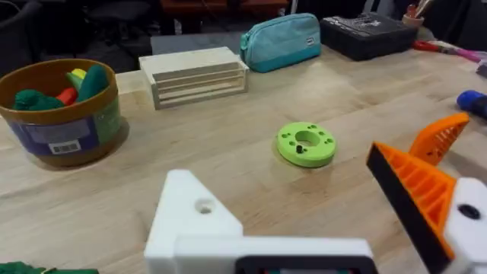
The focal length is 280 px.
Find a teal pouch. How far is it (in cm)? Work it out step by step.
Pixel: (281, 42)
Opposite edges: (273, 19), (287, 65)
Apparent size = √((287 - 273)² + (65 - 19)²) = 48 px
Physical size ≈ 10.5 cm
Depth = focal length × physical size / apparent size = 280 × 10.5 / 48 = 61.2 cm
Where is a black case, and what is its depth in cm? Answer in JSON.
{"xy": [369, 36], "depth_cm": 67.7}
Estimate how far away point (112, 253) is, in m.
0.288
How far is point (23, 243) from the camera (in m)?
0.290
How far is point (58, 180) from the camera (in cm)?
35.7
